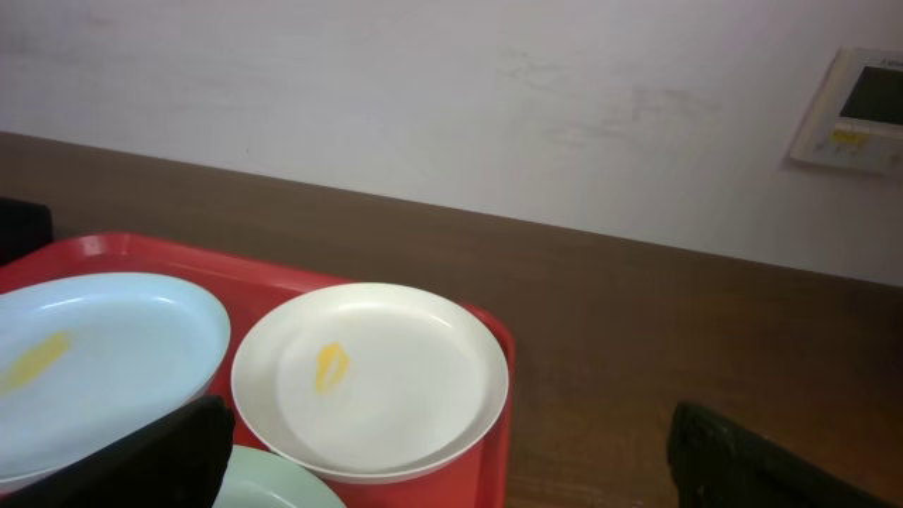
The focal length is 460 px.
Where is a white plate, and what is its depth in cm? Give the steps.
Pixel: (374, 425)
Opposite edges: (232, 383), (507, 383)
Size in the image = 507 − 232 = 275 px
Physical size ≈ 18.4 cm
Distance = focal length × physical size ÷ size in the image = 460 × 18.4 ÷ 275 = 30.8 cm
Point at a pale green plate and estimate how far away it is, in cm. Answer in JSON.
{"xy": [268, 481], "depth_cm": 24.3}
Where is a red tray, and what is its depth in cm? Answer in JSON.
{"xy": [251, 284], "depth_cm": 41.3}
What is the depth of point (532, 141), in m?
0.58
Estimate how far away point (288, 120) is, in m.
0.61
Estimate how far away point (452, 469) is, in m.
0.28
